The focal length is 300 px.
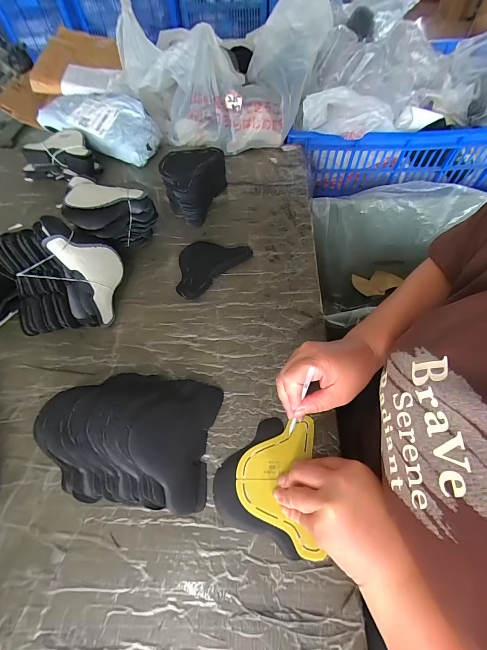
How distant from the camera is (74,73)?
2.305 feet

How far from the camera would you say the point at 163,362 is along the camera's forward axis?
0.417 metres

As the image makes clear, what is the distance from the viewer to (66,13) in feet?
5.321

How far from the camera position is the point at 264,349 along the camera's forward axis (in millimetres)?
417

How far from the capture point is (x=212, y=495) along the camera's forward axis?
1.087 feet

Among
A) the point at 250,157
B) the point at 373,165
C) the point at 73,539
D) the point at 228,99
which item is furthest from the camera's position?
the point at 373,165

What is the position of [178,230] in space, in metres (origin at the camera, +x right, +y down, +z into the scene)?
(-0.119, -0.172, 0.545)

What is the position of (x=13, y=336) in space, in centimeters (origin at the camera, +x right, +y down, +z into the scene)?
(-34.7, 1.8, 45.0)

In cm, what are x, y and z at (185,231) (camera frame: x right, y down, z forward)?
(-10.6, -17.0, 54.3)

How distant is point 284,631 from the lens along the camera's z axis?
0.891 ft

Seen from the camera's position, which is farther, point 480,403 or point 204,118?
point 204,118

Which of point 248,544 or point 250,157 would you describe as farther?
point 250,157

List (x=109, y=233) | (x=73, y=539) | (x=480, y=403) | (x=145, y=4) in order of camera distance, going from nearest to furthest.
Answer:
(x=480, y=403)
(x=73, y=539)
(x=109, y=233)
(x=145, y=4)

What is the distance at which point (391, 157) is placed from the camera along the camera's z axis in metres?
0.694

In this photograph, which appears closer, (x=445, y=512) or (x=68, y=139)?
(x=445, y=512)

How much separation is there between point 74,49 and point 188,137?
41.5 centimetres

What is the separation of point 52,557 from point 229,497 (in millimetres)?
192

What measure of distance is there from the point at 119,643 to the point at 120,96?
862mm

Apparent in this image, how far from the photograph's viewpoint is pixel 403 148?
0.671 metres

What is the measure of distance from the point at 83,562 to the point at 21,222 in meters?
0.583

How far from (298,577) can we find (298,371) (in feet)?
0.658

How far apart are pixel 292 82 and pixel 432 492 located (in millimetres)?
734

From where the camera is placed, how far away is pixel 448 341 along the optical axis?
239 millimetres
